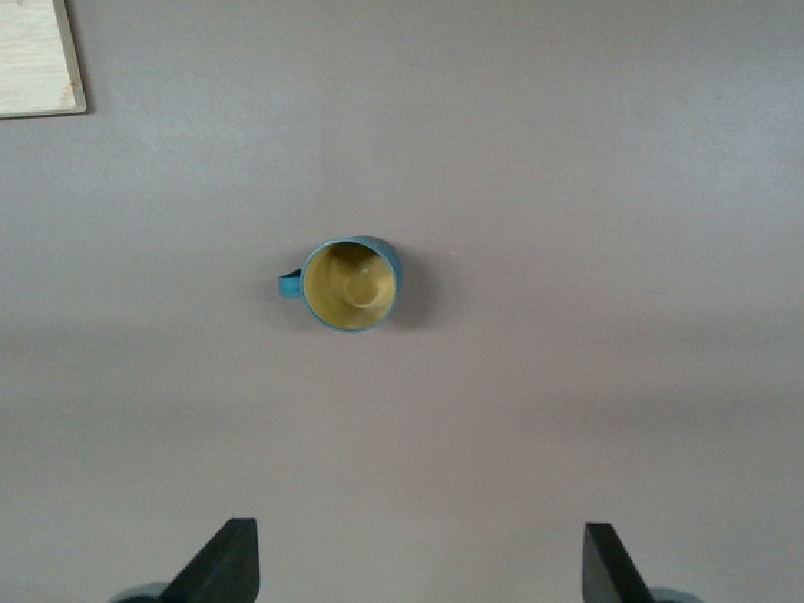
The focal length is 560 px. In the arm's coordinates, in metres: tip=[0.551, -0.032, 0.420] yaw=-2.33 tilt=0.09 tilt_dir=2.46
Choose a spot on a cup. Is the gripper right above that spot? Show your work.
Cup: at (347, 285)
Going straight down, the gripper lands at: (444, 309)
Offset right in the image ~ -0.099 m
Offset up in the image ~ 0.026 m
Image right, in the arm's axes = (cos(yaw), sin(yaw)) = (cos(-2.33), sin(-2.33)) = (-0.688, -0.725)
Image up, in the arm's axes = (-sin(yaw), cos(yaw)) = (0.725, -0.688)
Move = offset right * image right + offset up * image up = -0.099 * (-0.688, -0.725) + 0.026 * (0.725, -0.688) = (0.087, 0.054) m
New position = tip + move = (0.551, -0.032) + (0.087, 0.054) = (0.638, 0.022) m
Distance to move = sqrt(0.087**2 + 0.054**2) = 0.102 m
Lined up (within 0.02 m)? 0.102 >= 0.02, so no
